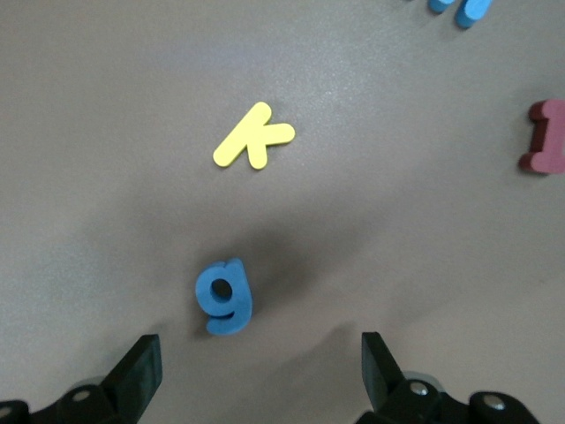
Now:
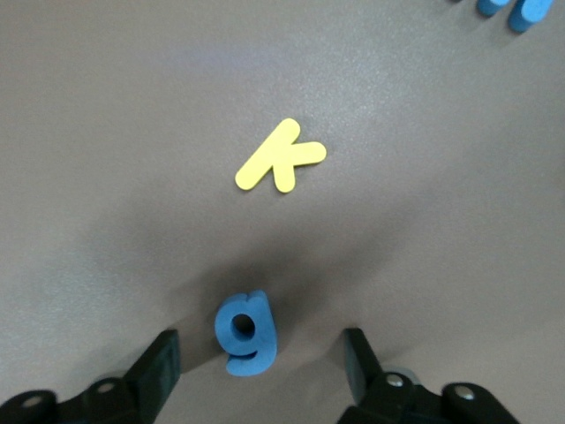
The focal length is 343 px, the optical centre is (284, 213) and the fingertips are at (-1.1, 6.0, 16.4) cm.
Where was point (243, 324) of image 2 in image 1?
[221, 288]
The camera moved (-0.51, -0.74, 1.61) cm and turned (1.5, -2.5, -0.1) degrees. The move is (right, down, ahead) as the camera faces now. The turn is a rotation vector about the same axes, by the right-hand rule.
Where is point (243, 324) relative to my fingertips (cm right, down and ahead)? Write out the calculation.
Match in image 1: (221, 288)
Lens distortion: small
Without the rotation = (221, 288) rotated by (-1.5, 2.5, 0.1) degrees = (236, 297)
Parallax in y = 297 − 324 = -27 px
Pixels from centre = 297 − 213 = 84 px
Depth = (focal length × move down − pixels from centre × move ahead) / parallax = (343 × (-0.74) − 84 × 1.61) / (-27) = (-253.82 − 135.24) / (-27) = -389.06 / (-27) = 14.4 cm
Right of the camera = (x − centre x) × depth / focal length = (243 − 284) × 14.4 / 343 = -1.7 cm
Down from the camera = (y − centre y) × depth / focal length = (324 − 213) × 14.4 / 343 = 4.7 cm
From the fingertips = (right, down, depth) − fingertips = (-1.7, 4.7, 14.4) − (-1.1, 6.0, 16.4) = (-0.6, -1.3, -2.0) cm
Would closing now pinch that exact spot? maybe
